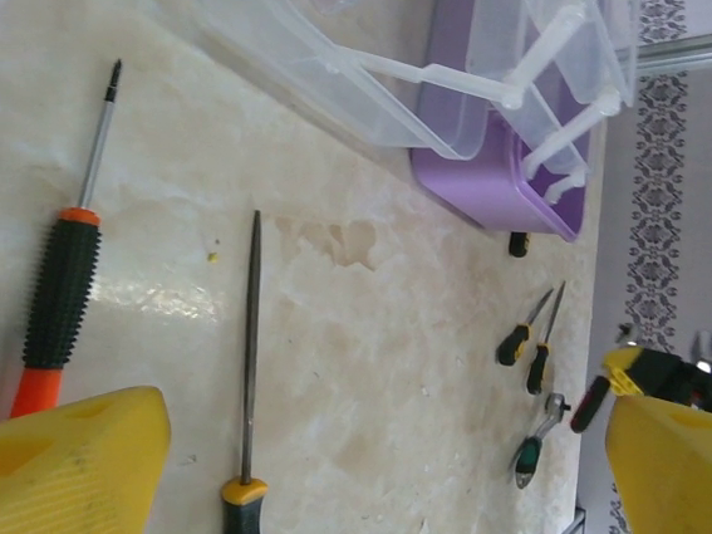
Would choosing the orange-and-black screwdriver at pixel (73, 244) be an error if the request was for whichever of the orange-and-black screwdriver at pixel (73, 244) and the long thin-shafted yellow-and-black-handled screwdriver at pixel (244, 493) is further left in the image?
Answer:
No.
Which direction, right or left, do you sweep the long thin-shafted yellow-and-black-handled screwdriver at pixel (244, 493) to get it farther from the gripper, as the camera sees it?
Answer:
Left.
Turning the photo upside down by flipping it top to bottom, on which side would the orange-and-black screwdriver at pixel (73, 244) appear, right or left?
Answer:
Left.
